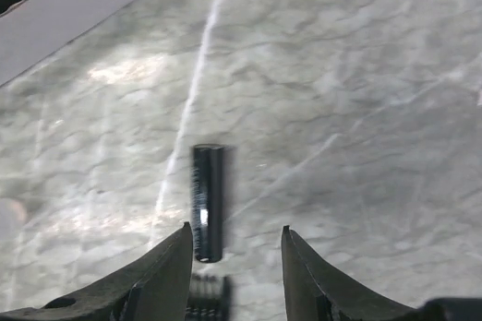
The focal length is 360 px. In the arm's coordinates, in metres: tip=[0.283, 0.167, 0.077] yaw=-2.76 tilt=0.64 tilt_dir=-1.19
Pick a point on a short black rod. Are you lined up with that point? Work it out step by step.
Short black rod: pixel (207, 199)
Spot straight below the gripper: (240, 198)
Offset right in the picture ≈ -0.018 m
Offset up in the picture ≈ 0.003 m
Picture right, in the arm's axes = (cos(yaw), sin(yaw)) = (cos(-2.76), sin(-2.76)) = (-0.928, -0.372)
Picture up, in the arm's axes = (-sin(yaw), cos(yaw)) = (0.372, -0.928)
Move = offset right · picture right + offset up · picture up = -0.018 · (-0.928, -0.372) + 0.003 · (0.372, -0.928) = (0.018, 0.004) m
New position = tip + move = (0.283, 0.167) + (0.018, 0.004) = (0.301, 0.171) m
Length of the move = √(0.018² + 0.004²) = 0.018 m
Lined up (within 0.02 m)? 0.018 < 0.02, so yes
